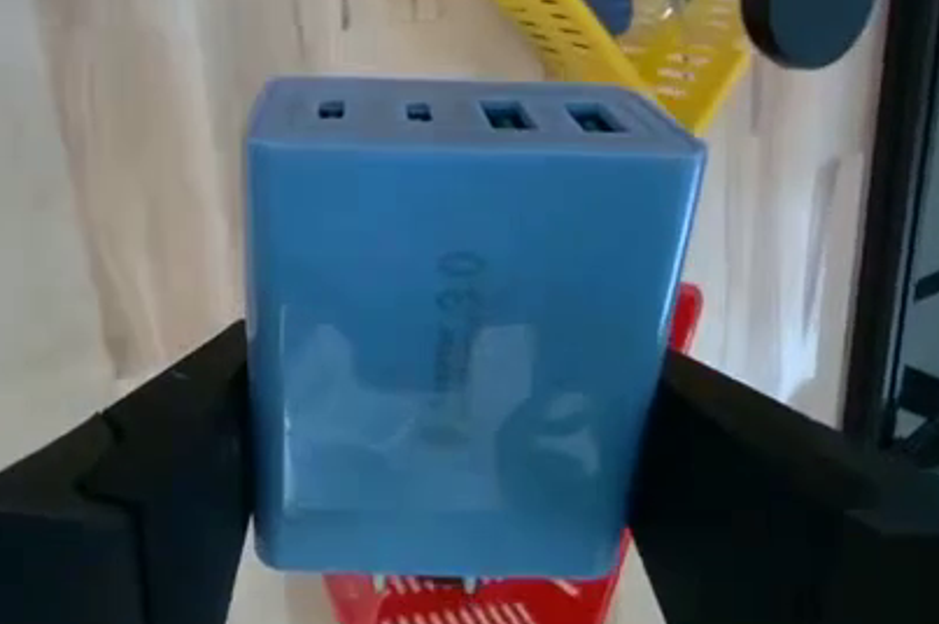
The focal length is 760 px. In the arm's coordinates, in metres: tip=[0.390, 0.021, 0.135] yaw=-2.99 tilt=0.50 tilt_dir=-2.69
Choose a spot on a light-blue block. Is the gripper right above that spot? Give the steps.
Light-blue block: pixel (469, 208)
Going straight down, the gripper lands at: (434, 356)
Gap right in the image: about -0.014 m (measured parallel to the ground, though from here the point appears right of the landing spot)
Gap up in the image: about 0.027 m
Image right, in the arm's axes = (cos(yaw), sin(yaw)) = (cos(-2.99), sin(-2.99)) = (-0.989, -0.151)
Image up, in the arm's axes = (-sin(yaw), cos(yaw)) = (0.151, -0.989)
Move = gap right * image right + gap up * image up = -0.014 * (-0.989, -0.151) + 0.027 * (0.151, -0.989) = (0.018, -0.025) m
New position = tip + move = (0.390, 0.021) + (0.018, -0.025) = (0.408, -0.004) m
Length of the move = sqrt(0.018^2 + (-0.025)^2) = 0.031 m
Lined up (within 0.02 m)? 0.031 >= 0.02, so no
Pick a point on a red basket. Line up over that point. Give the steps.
Red basket: pixel (418, 601)
Going straight down, the gripper lands at: (434, 356)
Gap right in the image: about 0.078 m (measured parallel to the ground, though from here the point appears left of the landing spot)
Gap up in the image: about -0.159 m
Image right, in the arm's axes = (cos(yaw), sin(yaw)) = (cos(-2.99), sin(-2.99)) = (-0.989, -0.151)
Image up, in the arm's axes = (-sin(yaw), cos(yaw)) = (0.151, -0.989)
Move = gap right * image right + gap up * image up = 0.078 * (-0.989, -0.151) + (-0.159) * (0.151, -0.989) = (-0.101, 0.145) m
New position = tip + move = (0.390, 0.021) + (-0.101, 0.145) = (0.289, 0.166) m
Length of the move = sqrt((-0.101)^2 + 0.145^2) = 0.177 m
Already lined up (within 0.02 m)? 0.177 >= 0.02, so no
